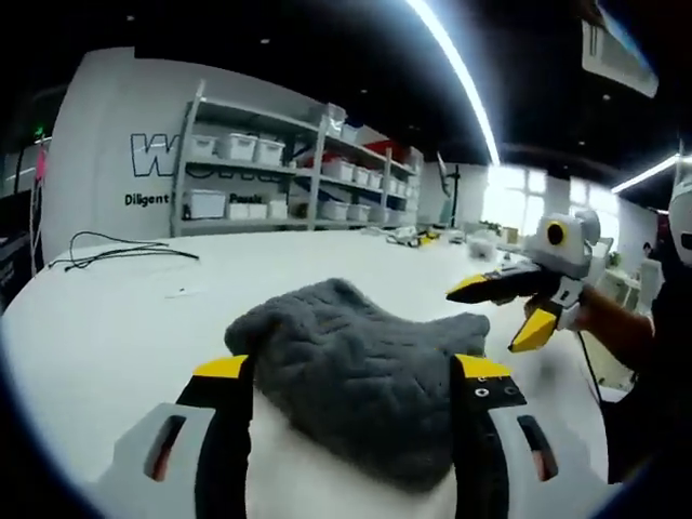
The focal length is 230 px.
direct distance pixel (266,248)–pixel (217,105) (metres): 1.80
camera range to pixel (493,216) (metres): 4.78
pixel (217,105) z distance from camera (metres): 1.47
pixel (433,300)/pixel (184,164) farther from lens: pixel (184,164)
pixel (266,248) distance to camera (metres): 0.72
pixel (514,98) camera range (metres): 2.15
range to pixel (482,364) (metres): 0.09
